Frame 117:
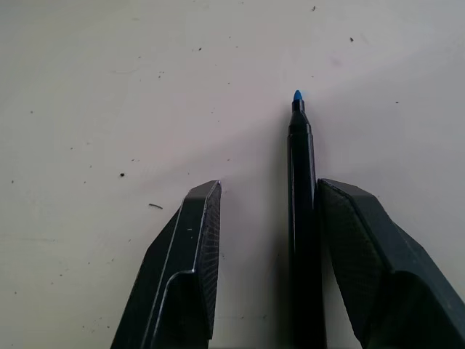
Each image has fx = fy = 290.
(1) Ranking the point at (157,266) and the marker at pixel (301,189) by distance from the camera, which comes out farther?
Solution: the marker at pixel (301,189)
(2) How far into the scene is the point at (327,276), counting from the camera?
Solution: ~94 mm
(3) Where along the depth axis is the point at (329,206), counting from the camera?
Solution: ~92 mm
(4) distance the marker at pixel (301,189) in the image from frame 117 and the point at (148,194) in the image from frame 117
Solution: ~57 mm
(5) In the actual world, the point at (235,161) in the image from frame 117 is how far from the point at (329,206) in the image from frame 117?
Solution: ~38 mm
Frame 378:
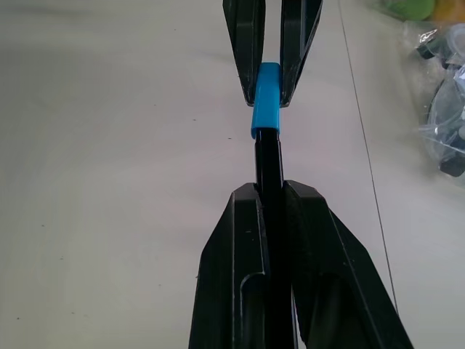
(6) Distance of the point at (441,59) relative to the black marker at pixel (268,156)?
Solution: ~346 mm
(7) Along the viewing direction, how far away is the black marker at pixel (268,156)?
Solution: ~96 mm
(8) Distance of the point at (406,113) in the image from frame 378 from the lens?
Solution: ~340 mm
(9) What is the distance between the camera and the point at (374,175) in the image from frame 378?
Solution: ~291 mm
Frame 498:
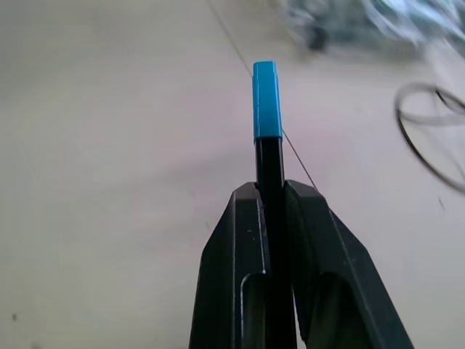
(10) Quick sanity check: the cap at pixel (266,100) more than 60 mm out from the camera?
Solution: yep
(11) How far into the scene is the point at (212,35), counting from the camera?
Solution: ~323 mm
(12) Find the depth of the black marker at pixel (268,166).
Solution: ~94 mm
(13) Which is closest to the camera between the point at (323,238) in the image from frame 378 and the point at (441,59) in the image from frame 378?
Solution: the point at (323,238) in the image from frame 378
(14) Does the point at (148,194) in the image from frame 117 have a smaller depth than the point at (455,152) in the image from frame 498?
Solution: yep
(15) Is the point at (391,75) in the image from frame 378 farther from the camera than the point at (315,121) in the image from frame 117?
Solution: yep
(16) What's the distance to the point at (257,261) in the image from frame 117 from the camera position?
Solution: ~94 mm
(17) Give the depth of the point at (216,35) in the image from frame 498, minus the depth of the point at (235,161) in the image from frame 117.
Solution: 215 mm
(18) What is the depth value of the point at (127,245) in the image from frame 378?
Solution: ~189 mm
